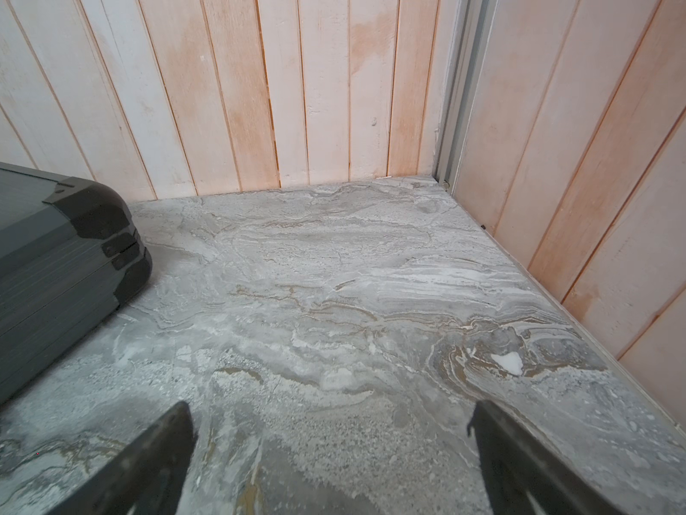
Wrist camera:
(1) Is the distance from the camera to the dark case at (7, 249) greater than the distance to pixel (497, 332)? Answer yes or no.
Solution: No.
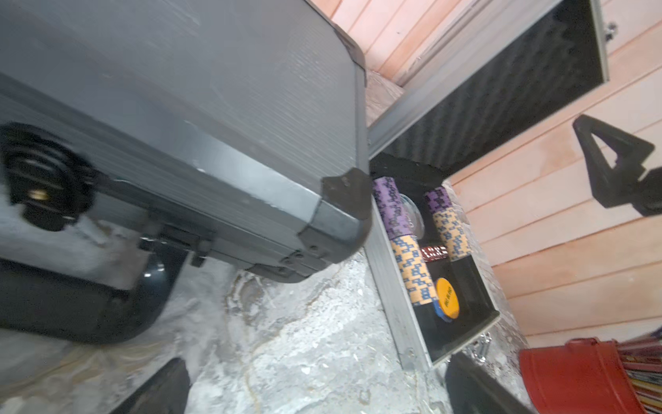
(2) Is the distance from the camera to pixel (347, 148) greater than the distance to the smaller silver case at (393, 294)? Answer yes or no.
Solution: No.
